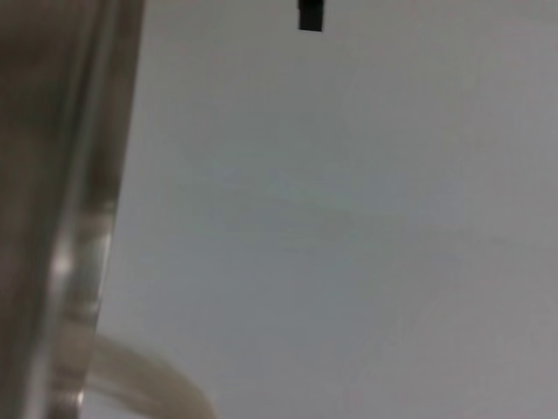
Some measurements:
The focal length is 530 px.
- Let me know the depth of the spot located at (349,218). Measure in centimeters. Use a full sentence.
- From where the picture was taken, the spot located at (349,218) is about 50.4 centimetres away.
- Find out if pixel (218,304) is farther than 60 centimetres from the camera
- No
- Distance of pixel (360,199) from camera < 87 centimetres?
- Yes
- Give me the depth of pixel (381,185). Measure in centimeters. Use a full sentence.
- The distance between the lens and pixel (381,185) is 50.7 centimetres.
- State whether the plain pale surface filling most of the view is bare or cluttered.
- The surface is mostly bare.
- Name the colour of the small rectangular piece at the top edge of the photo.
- Black
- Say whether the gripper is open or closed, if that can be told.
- Can't tell from this view
